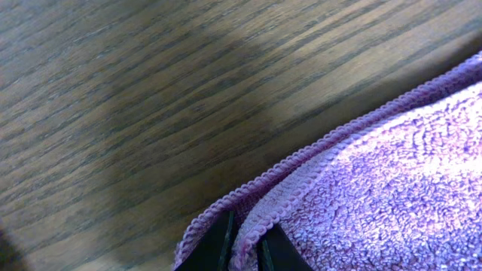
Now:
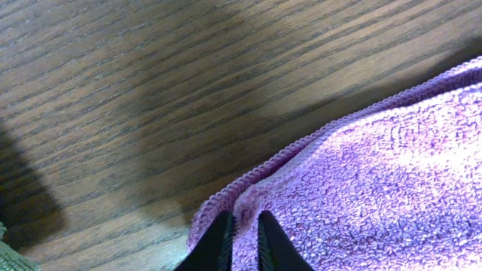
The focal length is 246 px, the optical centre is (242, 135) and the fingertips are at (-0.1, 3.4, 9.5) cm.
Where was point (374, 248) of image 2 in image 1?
out of view
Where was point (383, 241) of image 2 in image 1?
[412, 269]
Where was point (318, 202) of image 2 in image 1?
[326, 226]
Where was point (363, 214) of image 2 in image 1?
[382, 237]
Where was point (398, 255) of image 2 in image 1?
out of view
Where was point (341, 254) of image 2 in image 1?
out of view
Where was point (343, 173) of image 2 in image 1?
[355, 190]
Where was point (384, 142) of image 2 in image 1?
[405, 150]
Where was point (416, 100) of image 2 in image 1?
[440, 94]
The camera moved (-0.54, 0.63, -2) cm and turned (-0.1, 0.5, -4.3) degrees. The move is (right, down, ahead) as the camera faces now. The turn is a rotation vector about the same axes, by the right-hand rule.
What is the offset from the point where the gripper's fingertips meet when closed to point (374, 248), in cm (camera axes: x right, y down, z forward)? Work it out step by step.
Match in image 1: out of view, so can't triangulate
Depth by eye ~ 11.2 cm
Right of the camera = (x - centre x) * depth / focal length = (374 - 242) * 11.2 / 246 = 6.0 cm
Down from the camera = (y - centre y) * depth / focal length = (248 - 135) * 11.2 / 246 = 5.1 cm
Offset = (right, down, depth) - fingertips = (6.0, 5.1, 11.2) - (-0.1, 3.4, 9.5) = (6.1, 1.7, 1.7) cm
Between the fingers? no
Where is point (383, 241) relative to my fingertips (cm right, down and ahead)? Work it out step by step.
Match in image 1: (412, 269)
Lens distortion: small
With the camera's turn undone = (412, 269) rotated by (0.1, -0.5, 4.3) degrees = (398, 280)
Disparity in y = 280 - 241 = 39 px
Pixels from centre = 280 - 135 = 145 px
Depth = (focal length * move down - pixels from centre * move ahead) / disparity = (246 * 0.63 - 145 * (-2)) / 39 = (154.98 - (-290)) / 39 = 444.98 / 39 = 11.4 cm
Right of the camera = (x - centre x) * depth / focal length = (383 - 242) * 11.4 / 246 = 6.5 cm
Down from the camera = (y - centre y) * depth / focal length = (241 - 135) * 11.4 / 246 = 4.9 cm
Offset = (right, down, depth) - fingertips = (6.5, 4.9, 11.4) - (-0.1, 3.4, 9.5) = (6.6, 1.5, 1.9) cm
Between the fingers? no
